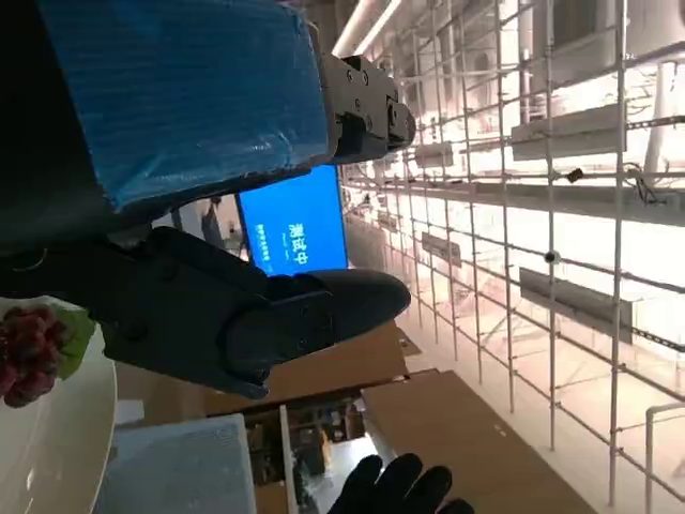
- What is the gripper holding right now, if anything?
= Nothing.
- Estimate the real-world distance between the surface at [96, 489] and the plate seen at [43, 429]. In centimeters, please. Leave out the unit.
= 7.6
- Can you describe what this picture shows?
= A sideways view past a black gripper with blue covering on one finger shows a white plate with dark red fruit-like items, a lit blue screen, cardboard-brown surfaces, a black-gloved or robotic hand, and a white metal grid against a bright background.
